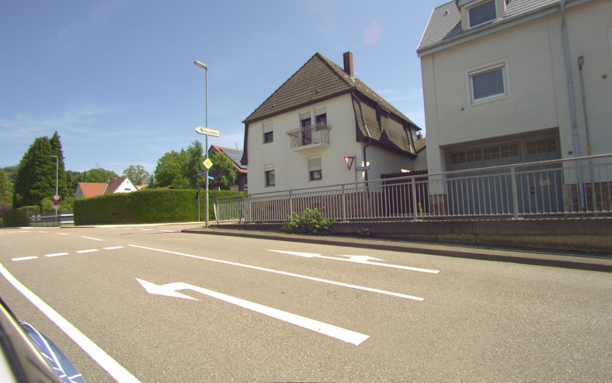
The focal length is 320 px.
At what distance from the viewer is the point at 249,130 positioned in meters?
22.2

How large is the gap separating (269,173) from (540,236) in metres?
16.4

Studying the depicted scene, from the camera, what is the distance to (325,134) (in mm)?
18106

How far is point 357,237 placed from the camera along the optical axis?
10.4 metres

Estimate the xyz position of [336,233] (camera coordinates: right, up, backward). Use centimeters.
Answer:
(121, -142, -1084)

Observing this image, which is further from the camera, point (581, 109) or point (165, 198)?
point (165, 198)

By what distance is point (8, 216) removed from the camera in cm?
5198

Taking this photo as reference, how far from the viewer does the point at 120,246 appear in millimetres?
11404

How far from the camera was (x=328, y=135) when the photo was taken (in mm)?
18074

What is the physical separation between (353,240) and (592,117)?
9.61 m

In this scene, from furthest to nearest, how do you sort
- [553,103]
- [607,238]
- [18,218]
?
[18,218] → [553,103] → [607,238]

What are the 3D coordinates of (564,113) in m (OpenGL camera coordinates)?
(9.71, 2.77, -11.75)

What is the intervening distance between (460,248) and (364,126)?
10411 millimetres

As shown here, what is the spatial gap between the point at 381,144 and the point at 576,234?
11.7 m

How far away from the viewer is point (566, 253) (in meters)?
6.90

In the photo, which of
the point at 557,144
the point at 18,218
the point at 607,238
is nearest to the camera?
the point at 607,238

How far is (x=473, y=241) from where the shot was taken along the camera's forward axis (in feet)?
26.9

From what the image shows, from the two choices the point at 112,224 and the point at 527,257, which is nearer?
the point at 527,257

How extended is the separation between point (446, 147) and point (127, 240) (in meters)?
14.8

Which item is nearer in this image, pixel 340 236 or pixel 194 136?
pixel 340 236

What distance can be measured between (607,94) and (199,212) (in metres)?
28.4

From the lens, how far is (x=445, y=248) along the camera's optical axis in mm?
8009

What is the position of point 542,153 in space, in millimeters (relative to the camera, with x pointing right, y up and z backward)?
(10118, 1511, -13359)
